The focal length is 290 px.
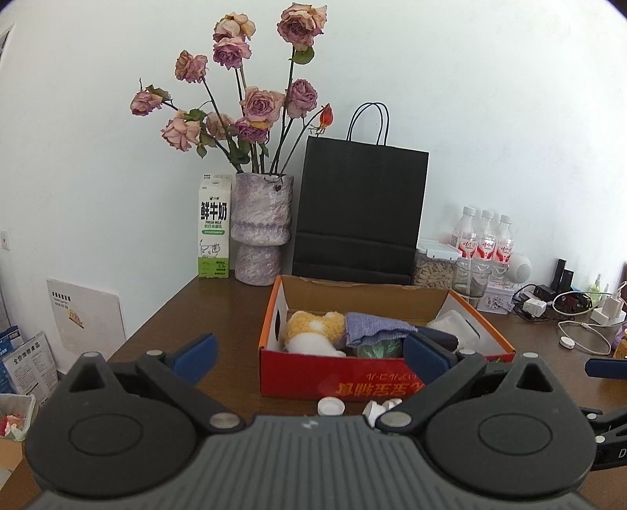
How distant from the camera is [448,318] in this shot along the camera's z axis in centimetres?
43.2

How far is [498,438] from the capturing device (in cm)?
4.5

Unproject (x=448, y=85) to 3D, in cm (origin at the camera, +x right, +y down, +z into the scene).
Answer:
(34.6, -44.9, 58.2)

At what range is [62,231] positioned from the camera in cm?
75.1

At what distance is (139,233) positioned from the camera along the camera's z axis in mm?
737

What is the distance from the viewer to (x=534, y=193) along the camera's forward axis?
63.9 cm

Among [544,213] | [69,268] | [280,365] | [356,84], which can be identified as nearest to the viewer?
[280,365]

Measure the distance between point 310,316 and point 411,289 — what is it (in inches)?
8.65

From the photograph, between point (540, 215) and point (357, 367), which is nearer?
point (357, 367)

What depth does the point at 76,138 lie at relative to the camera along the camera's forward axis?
657 millimetres

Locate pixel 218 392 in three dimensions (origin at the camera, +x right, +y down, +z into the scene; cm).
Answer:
(-11.0, 15.4, 31.2)

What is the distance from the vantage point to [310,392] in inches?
12.21

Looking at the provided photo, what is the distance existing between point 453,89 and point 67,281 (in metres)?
1.382

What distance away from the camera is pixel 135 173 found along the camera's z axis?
689 mm

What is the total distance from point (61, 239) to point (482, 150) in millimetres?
1358

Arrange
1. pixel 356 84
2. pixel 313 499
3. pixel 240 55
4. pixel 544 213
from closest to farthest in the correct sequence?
pixel 313 499, pixel 240 55, pixel 356 84, pixel 544 213

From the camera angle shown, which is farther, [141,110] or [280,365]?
[141,110]

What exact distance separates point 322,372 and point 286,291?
0.764 ft

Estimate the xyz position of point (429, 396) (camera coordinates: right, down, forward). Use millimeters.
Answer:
(32, 36, 69)

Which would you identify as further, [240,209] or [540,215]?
[540,215]

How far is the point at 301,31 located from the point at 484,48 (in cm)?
58.9

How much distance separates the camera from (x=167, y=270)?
30.06 inches

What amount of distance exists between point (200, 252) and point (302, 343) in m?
0.385
